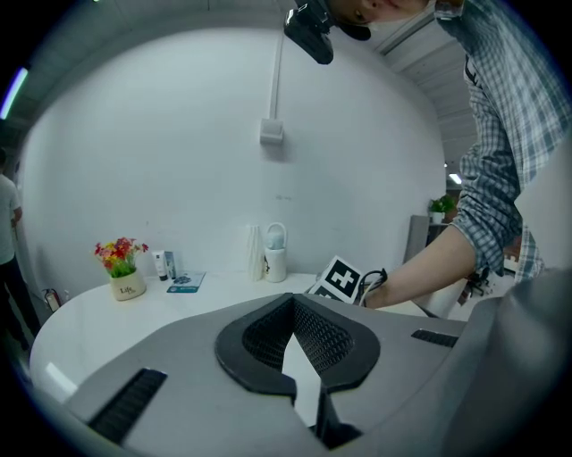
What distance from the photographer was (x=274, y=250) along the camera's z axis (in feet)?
1.532

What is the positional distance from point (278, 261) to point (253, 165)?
1.249 feet

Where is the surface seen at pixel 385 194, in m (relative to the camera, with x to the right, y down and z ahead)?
(0.573, -0.208, 0.692)

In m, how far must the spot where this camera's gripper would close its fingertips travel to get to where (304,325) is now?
0.030

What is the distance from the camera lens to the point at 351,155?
0.591m

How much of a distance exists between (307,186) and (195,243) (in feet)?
1.709

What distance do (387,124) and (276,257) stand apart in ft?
3.413

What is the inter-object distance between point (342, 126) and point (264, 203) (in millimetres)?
550

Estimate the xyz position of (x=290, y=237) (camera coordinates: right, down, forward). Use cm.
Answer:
(0.8, 3.9, 58.3)

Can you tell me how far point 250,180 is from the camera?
1.634ft

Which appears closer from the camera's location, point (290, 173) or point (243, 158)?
point (243, 158)

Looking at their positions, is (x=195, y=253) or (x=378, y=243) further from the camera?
(x=378, y=243)

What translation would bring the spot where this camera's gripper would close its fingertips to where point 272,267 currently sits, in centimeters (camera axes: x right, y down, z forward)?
(-6.9, 8.5, 36.5)

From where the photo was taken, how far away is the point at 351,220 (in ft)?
2.136

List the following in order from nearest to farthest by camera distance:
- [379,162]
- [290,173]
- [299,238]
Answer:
[290,173], [299,238], [379,162]

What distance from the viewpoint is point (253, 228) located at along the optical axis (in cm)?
45.1

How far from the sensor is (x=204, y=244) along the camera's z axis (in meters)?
0.491

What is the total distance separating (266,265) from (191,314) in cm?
28.6

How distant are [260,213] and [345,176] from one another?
0.436 meters

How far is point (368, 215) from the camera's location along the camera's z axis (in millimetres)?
678

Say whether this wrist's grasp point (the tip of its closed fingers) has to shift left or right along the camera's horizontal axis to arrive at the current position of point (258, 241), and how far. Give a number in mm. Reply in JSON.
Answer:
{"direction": "left", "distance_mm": 114}

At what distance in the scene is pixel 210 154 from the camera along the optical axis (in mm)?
438

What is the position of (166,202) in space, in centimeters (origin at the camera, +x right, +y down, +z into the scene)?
(-48.2, -10.6, 42.1)

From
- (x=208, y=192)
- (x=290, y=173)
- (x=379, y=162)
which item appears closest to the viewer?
(x=208, y=192)

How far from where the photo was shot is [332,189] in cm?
59.3

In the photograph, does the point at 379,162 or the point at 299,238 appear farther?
the point at 379,162

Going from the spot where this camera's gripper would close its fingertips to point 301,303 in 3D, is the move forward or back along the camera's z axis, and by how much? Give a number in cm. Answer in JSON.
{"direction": "back", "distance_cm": 1.8}
